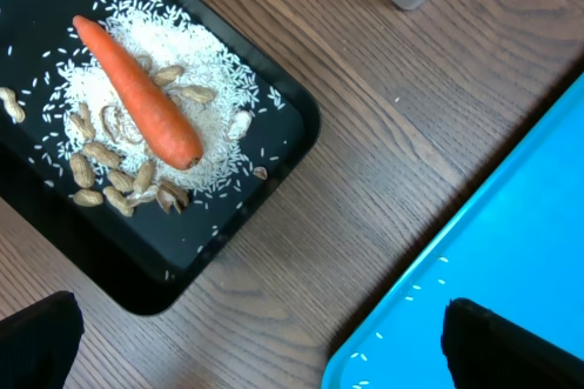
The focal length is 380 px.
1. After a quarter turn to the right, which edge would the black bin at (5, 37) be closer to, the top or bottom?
top
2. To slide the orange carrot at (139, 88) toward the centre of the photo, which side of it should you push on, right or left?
left
